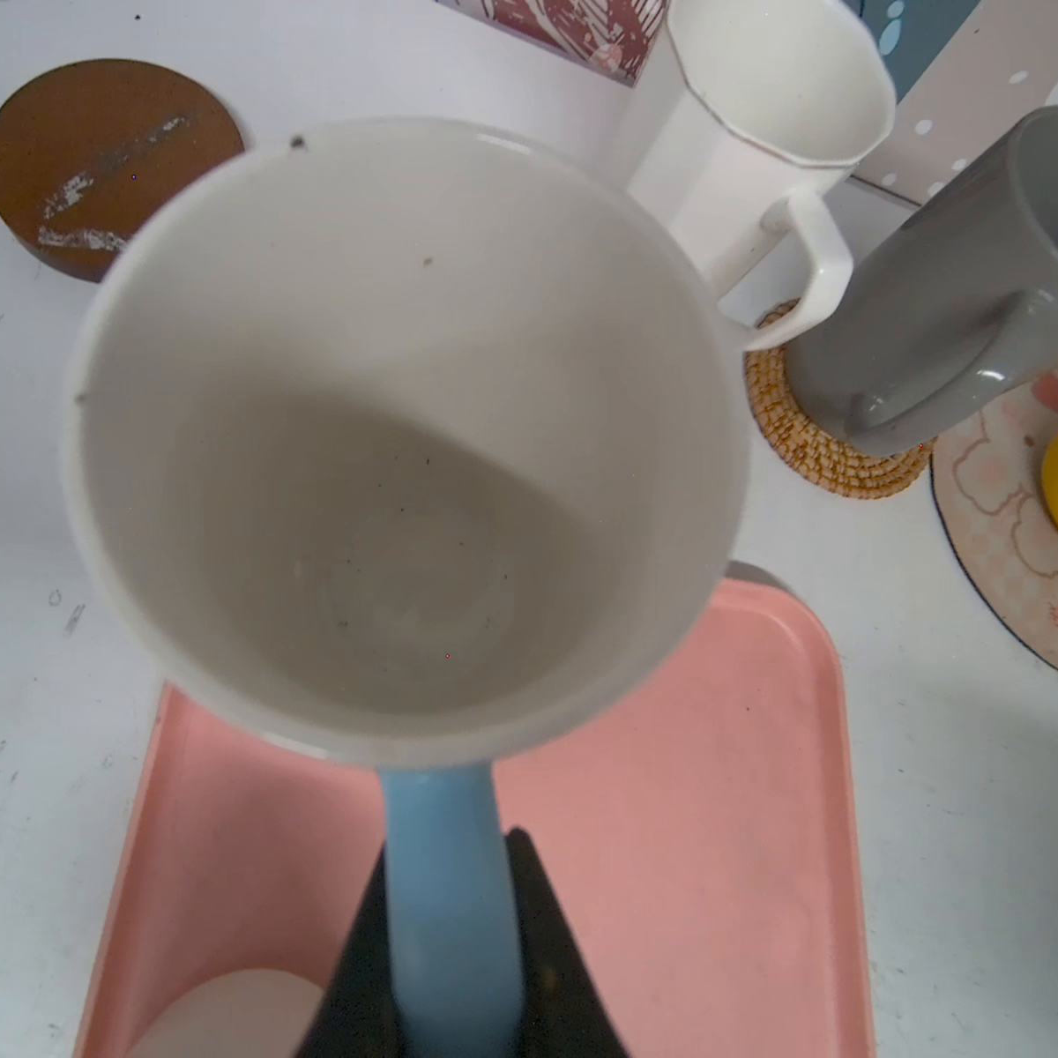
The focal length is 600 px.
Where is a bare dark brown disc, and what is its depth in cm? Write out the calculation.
Pixel: (108, 134)
Opposite edges: (10, 227), (181, 75)
Size in pixels = sqrt((181 - 10)**2 + (227 - 75)**2) = 229 px
Actual size ~ 10.5 cm
Distance = focal length * actual size / size in pixels = 600 * 10.5 / 229 = 27.5 cm
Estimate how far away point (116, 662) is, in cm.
22.1
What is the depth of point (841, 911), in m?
0.234
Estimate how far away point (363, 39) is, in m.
0.326
